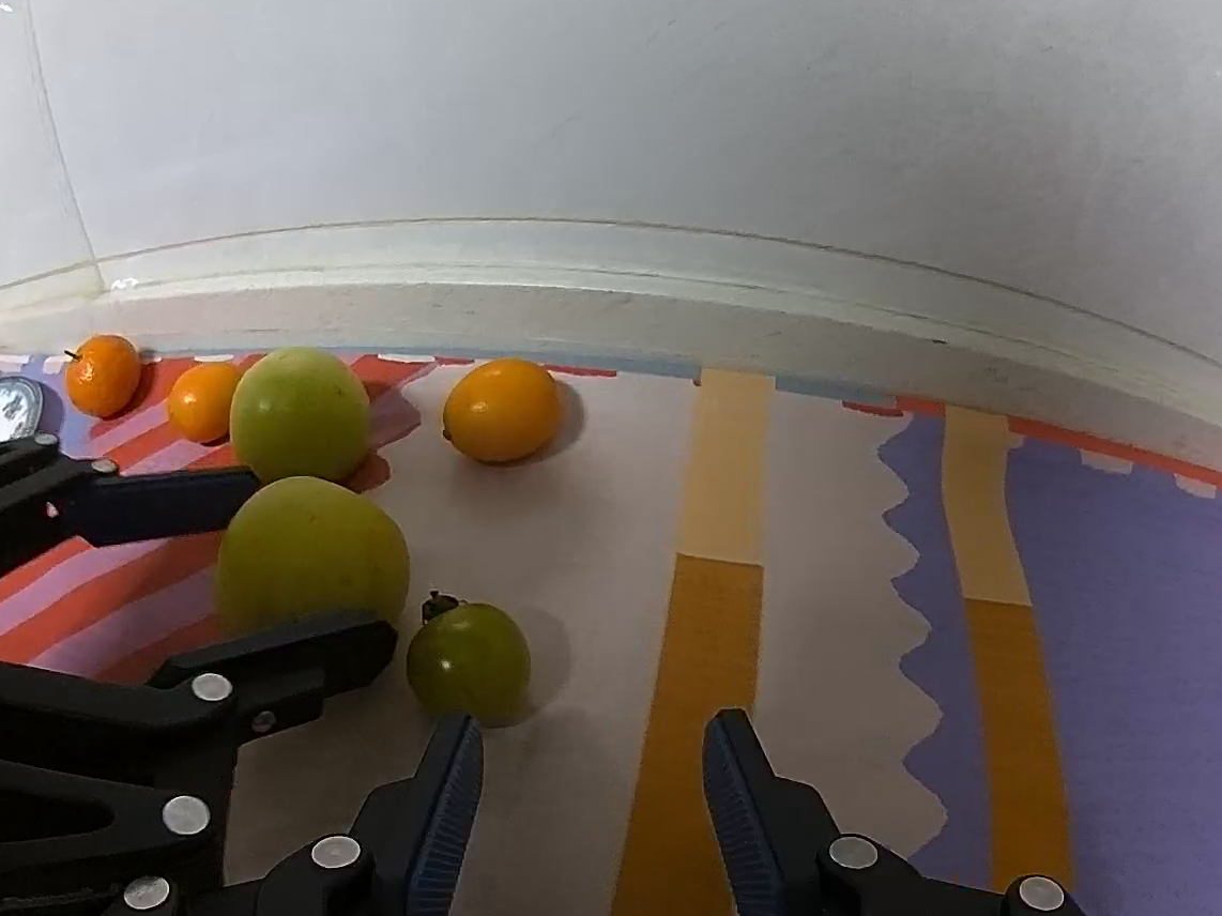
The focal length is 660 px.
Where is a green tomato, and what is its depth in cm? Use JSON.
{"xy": [466, 661], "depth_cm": 14.0}
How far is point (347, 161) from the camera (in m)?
0.204
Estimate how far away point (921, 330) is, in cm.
19.5
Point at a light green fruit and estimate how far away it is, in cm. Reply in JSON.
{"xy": [300, 405], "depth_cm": 18.5}
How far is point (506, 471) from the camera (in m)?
0.212
